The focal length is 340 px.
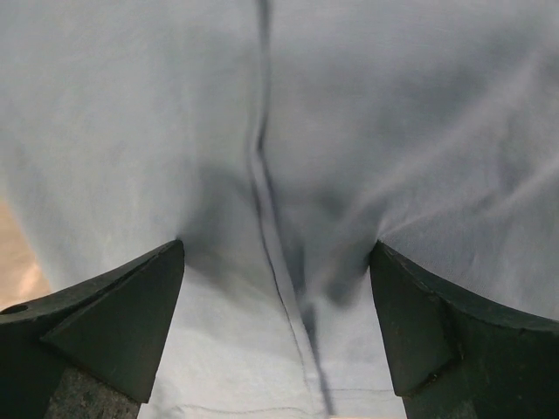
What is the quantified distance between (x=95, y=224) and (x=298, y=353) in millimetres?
114

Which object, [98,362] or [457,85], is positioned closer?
[98,362]

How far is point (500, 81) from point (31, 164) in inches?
6.45

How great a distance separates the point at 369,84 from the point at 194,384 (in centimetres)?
18.3

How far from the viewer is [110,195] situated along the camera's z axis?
0.432ft

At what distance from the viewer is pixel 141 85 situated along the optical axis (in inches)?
4.33

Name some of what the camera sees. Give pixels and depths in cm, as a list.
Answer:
- cloth (175,105): 11.3 cm

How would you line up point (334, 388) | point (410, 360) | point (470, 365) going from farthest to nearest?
1. point (334, 388)
2. point (410, 360)
3. point (470, 365)

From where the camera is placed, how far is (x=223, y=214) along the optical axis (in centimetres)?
13.4

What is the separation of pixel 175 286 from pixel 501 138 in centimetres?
13.2

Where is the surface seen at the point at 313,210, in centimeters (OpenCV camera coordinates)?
(1.0, 0.1, 13.1)

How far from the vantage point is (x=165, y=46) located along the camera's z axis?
104 mm

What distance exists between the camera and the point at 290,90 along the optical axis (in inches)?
4.28

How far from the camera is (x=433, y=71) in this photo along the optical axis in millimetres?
104

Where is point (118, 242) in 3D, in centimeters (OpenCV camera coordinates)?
(-7.1, 1.4, 14.4)

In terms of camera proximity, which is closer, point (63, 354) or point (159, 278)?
point (63, 354)

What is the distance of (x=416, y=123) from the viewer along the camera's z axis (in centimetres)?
11.3

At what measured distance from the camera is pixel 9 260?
0.152 meters
